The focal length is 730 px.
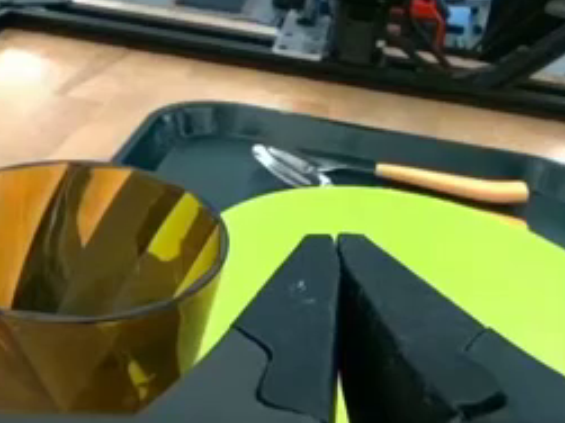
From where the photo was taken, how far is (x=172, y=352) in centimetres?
21.5

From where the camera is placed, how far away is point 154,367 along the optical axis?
21.2 centimetres

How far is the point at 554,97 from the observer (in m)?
0.768

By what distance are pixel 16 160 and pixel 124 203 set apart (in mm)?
291

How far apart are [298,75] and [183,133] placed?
236 millimetres

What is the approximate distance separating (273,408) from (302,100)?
2.162 ft

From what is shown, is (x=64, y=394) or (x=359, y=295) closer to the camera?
(x=359, y=295)

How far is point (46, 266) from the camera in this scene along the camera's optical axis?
0.849ft

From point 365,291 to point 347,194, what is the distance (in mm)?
371

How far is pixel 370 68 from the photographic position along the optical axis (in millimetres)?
761

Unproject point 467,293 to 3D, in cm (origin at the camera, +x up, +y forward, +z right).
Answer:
(-4.4, 40.3, 10.0)

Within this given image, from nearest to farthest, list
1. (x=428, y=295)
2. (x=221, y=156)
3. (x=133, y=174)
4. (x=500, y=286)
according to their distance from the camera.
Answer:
(x=428, y=295) < (x=133, y=174) < (x=500, y=286) < (x=221, y=156)

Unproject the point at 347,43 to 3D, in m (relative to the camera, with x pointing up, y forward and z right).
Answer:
(0.176, 0.754, 0.068)

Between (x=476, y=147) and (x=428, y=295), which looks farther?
(x=476, y=147)

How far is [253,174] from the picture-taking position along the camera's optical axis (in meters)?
0.541

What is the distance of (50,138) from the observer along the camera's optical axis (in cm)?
55.5

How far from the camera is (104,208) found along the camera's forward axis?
25.7 cm
